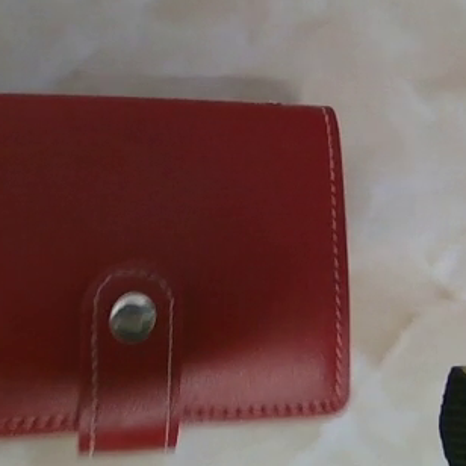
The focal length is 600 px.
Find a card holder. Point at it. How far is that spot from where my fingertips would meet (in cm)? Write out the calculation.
Where the fingertips would meet: at (216, 391), depth ≈ 9.4 cm
Card holder: at (115, 238), depth ≈ 13.3 cm
Forward = object depth - fingertip depth = 13.3 - 9.4 = 3.9 cm
Right of the fingertips ≈ -2.2 cm
Down from the fingertips ≈ -2.0 cm
Straight-line distance = √(forward² + right² + down²) = √(3.9² + (-2.2)² + (-2.0)²) = 4.9 cm
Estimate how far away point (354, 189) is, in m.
0.168
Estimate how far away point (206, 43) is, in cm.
16.7
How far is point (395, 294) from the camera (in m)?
0.165
